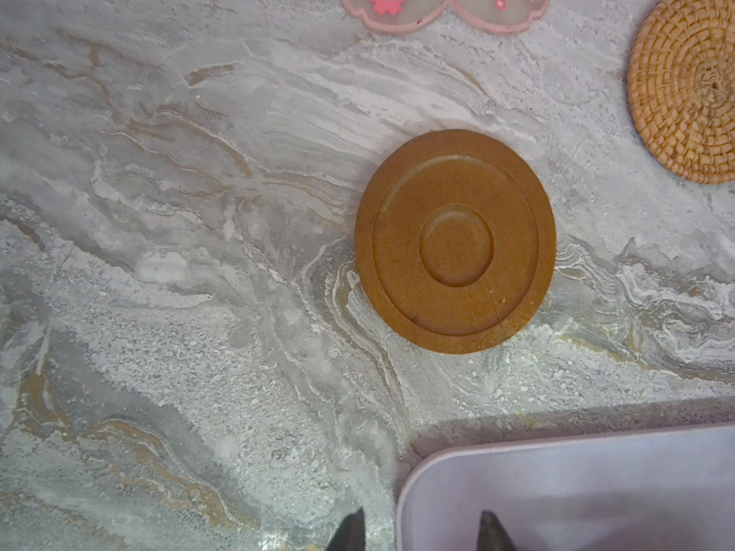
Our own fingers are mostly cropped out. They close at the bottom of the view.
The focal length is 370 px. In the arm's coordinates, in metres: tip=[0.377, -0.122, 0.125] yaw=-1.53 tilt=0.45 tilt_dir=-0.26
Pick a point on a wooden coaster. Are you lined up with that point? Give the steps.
Wooden coaster: pixel (456, 230)
Spot straight below the gripper: (393, 409)
Error right in the picture ≈ 0.034 m
Error up in the picture ≈ 0.093 m
Picture right, in the arm's axes = (cos(yaw), sin(yaw)) = (cos(-1.53), sin(-1.53)) = (0.041, -0.999)
Picture up, in the arm's axes = (-sin(yaw), cos(yaw)) = (0.999, 0.041)
Move = error right × picture right + error up × picture up = 0.034 × (0.041, -0.999) + 0.093 × (0.999, 0.041) = (0.094, -0.030) m
New position = tip + move = (0.377, -0.122) + (0.094, -0.030) = (0.471, -0.152) m
Length of the move = √(0.094² + (-0.030)²) = 0.099 m
Lined up (within 0.02 m)? 0.099 ≥ 0.02, so no
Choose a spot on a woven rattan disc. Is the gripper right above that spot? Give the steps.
Woven rattan disc: pixel (711, 80)
Spot straight below the gripper: (393, 409)
Error right in the picture ≈ 0.184 m
Error up in the picture ≈ 0.178 m
Picture right, in the arm's axes = (cos(yaw), sin(yaw)) = (cos(-1.53), sin(-1.53)) = (0.041, -0.999)
Picture up, in the arm's axes = (-sin(yaw), cos(yaw)) = (0.999, 0.041)
Move = error right × picture right + error up × picture up = 0.184 × (0.041, -0.999) + 0.178 × (0.999, 0.041) = (0.185, -0.177) m
New position = tip + move = (0.377, -0.122) + (0.185, -0.177) = (0.562, -0.299) m
Length of the move = √(0.185² + (-0.177)²) = 0.256 m
Lined up (within 0.02 m)? 0.256 ≥ 0.02, so no
